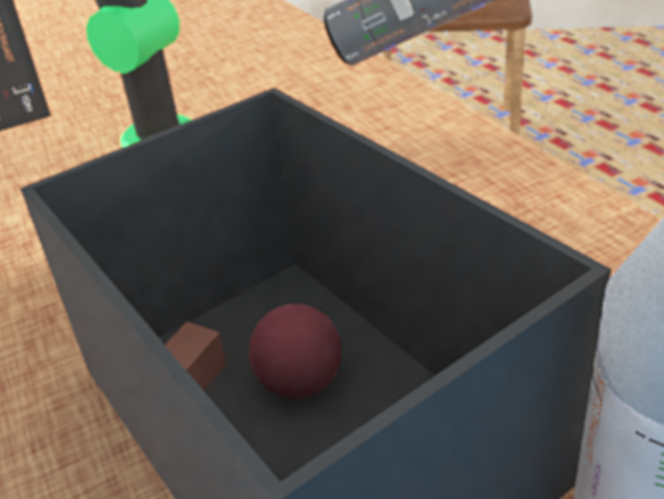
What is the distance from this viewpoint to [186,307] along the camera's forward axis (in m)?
0.613

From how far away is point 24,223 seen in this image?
0.764m

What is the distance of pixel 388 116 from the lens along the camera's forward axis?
878 millimetres

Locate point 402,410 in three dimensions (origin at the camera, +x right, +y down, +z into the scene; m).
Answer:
(0.029, 0.066, 0.318)

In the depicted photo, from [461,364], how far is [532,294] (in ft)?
0.353

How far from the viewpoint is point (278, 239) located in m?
0.642

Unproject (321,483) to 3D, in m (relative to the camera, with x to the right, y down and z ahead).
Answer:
(-0.004, 0.091, 0.302)

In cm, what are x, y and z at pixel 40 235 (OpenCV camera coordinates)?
(-19.3, -0.9, 49.8)

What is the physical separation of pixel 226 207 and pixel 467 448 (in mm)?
297

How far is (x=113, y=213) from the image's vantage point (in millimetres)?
531

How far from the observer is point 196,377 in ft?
1.794

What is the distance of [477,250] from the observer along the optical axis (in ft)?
1.468

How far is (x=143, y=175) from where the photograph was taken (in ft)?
1.746

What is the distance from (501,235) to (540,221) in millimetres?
287

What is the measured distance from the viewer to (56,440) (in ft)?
1.770
